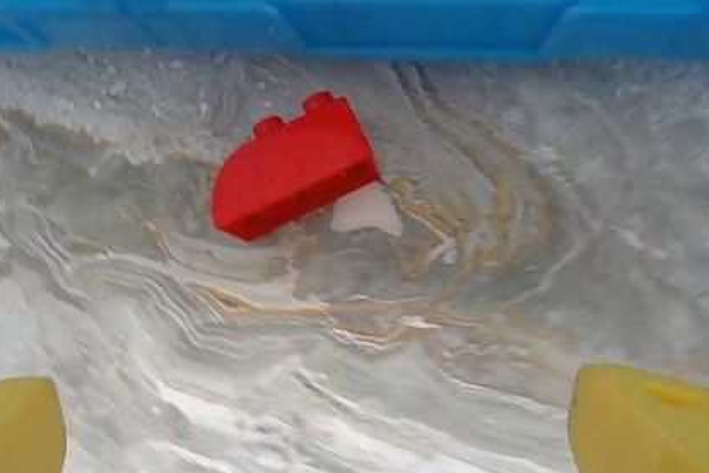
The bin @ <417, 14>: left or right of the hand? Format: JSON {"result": "right"}
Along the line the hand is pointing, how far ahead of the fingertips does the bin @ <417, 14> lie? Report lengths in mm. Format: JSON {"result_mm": 98}
